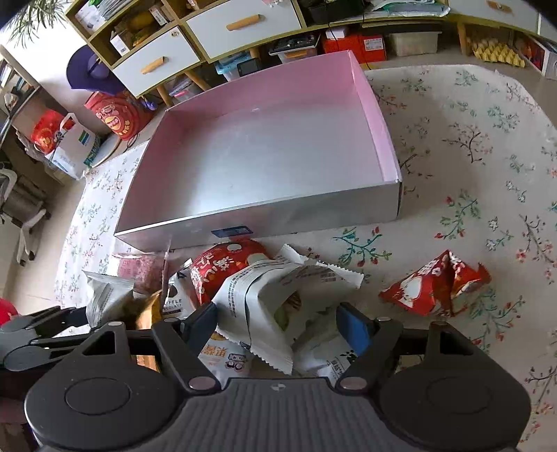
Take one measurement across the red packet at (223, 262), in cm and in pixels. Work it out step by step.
True span ≈ 5.6 cm
Edge pixels: (194, 285), (254, 240)
Span in the image = sqrt((254 - 194)^2 + (285 - 240)^2) = 75 px
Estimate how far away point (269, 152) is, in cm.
24.6
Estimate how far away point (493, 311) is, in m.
0.124
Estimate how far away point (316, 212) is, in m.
0.170
